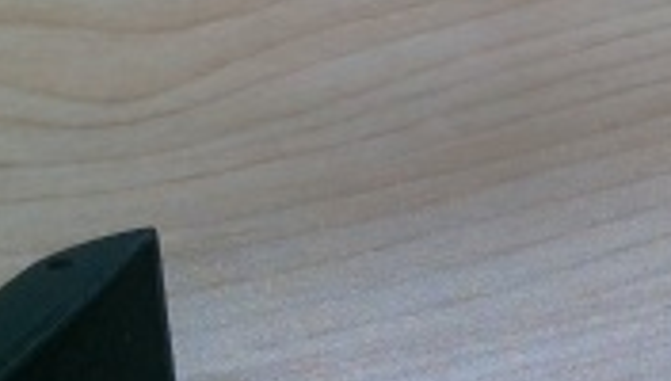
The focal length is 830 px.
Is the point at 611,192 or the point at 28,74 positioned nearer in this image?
the point at 611,192

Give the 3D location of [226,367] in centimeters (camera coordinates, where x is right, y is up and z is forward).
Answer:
(-1.3, -2.3, 11.1)

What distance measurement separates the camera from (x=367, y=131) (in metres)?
0.131

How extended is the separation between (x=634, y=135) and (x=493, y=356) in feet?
0.146

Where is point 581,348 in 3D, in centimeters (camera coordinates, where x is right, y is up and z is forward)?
(3.3, -2.1, 10.8)

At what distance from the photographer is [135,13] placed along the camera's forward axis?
0.485 feet

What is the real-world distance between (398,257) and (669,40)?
63mm

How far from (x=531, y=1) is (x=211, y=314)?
0.077 meters

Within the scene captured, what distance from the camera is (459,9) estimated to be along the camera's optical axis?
0.144 m

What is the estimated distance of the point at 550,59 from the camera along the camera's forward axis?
0.136 meters

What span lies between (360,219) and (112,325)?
4.9 centimetres

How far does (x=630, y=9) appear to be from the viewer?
0.464ft

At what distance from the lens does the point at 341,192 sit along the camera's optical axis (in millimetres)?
125

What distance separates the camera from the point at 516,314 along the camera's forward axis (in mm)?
111

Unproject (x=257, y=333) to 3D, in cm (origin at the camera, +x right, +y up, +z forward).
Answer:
(-1.0, -1.9, 11.3)

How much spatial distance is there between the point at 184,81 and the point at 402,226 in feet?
0.144

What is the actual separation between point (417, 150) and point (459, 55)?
2.1 cm

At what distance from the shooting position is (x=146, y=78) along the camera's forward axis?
5.49 inches

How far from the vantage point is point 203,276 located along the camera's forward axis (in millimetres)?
119
